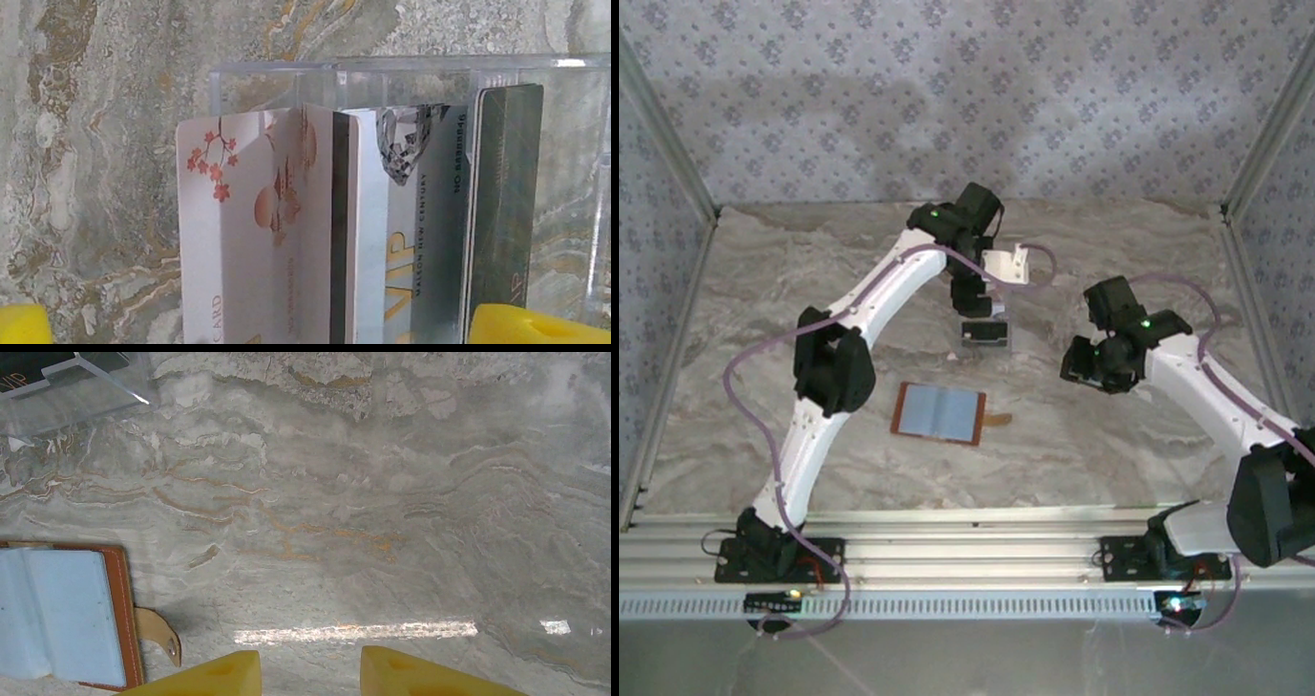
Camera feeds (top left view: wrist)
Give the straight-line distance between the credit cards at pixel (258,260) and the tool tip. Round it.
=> about 5 centimetres
